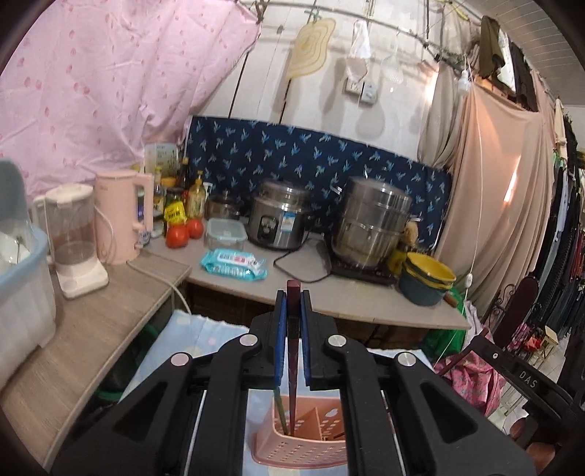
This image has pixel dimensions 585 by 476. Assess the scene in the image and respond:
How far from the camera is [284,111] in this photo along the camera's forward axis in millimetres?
1064

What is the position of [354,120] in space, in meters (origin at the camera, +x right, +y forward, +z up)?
(0.332, 1.068, 0.634)

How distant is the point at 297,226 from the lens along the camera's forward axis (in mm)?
893

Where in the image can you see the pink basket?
(314, 439)

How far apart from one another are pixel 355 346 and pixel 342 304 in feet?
2.058

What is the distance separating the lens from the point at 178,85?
2.342 ft

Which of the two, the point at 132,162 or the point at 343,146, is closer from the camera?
the point at 132,162

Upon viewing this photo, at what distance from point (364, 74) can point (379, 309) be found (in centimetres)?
96.6

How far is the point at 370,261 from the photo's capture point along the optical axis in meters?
0.820

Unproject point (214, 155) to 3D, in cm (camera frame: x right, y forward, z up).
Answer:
(-40.8, 106.9, 42.6)

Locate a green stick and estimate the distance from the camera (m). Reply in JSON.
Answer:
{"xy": [280, 414], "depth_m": 0.205}

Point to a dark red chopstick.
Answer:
(293, 366)

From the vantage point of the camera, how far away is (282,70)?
984mm

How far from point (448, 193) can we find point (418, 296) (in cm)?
65.0

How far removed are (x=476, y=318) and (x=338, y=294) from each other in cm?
89.2

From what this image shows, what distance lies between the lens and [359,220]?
777 mm

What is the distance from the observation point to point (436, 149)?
0.996 metres

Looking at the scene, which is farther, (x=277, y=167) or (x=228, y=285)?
(x=277, y=167)

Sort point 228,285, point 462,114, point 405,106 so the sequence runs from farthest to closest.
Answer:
point 405,106 → point 462,114 → point 228,285

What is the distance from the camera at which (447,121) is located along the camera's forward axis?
894mm
